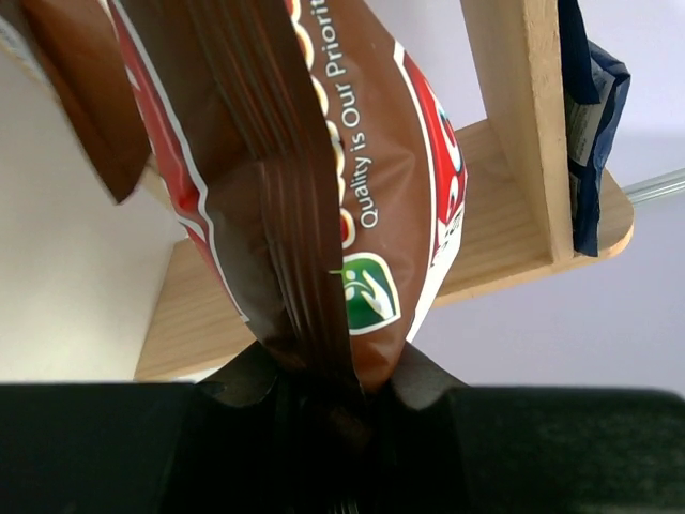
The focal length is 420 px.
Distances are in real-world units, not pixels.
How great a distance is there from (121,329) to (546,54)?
452mm

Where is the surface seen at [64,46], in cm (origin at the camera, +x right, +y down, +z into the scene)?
(-10.6, -8.1, 15.7)

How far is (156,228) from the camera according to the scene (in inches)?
21.60

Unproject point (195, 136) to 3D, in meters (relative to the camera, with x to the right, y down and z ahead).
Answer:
(-0.026, -0.021, 0.071)

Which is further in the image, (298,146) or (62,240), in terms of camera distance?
(62,240)

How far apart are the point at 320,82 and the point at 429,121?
2.6 cm

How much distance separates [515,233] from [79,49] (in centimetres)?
30.9

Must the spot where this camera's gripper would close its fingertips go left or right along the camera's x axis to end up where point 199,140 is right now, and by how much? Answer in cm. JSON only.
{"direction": "left", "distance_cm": 2.3}

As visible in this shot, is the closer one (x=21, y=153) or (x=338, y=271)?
(x=338, y=271)

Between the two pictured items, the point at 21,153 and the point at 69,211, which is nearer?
the point at 21,153

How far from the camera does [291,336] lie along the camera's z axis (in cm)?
8.1

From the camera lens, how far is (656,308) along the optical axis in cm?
63.1

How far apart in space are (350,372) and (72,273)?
0.428 m

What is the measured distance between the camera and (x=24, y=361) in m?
0.345

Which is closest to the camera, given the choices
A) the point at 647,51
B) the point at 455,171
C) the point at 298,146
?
the point at 298,146

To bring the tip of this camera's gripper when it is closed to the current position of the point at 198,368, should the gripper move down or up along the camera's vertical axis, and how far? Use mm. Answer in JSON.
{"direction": "down", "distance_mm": 88}

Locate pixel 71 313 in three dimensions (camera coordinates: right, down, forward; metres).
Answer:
(-0.262, 0.050, 0.397)

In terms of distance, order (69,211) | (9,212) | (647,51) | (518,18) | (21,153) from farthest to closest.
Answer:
(647,51)
(69,211)
(21,153)
(9,212)
(518,18)

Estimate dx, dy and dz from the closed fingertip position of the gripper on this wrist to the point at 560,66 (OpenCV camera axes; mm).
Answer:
(109, -115, 55)

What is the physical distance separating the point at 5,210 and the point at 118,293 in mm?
131

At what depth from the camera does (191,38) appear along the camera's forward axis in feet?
0.206

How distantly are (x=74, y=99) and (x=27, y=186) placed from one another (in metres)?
0.303

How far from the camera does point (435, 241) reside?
3.52 inches

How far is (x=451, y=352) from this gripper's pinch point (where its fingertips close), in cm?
62.7

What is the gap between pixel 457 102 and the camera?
1.947 ft

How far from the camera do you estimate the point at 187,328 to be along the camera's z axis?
44.9 centimetres

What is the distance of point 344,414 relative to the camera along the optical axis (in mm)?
87
